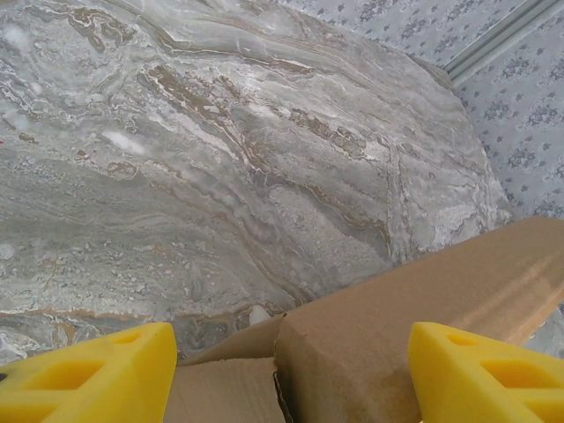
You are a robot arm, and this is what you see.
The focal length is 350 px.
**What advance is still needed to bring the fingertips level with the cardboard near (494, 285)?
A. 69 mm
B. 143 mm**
A

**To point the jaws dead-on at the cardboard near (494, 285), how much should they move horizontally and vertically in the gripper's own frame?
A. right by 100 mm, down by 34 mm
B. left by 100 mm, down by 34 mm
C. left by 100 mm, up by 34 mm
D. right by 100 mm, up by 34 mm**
A

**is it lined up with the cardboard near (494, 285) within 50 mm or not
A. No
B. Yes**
A

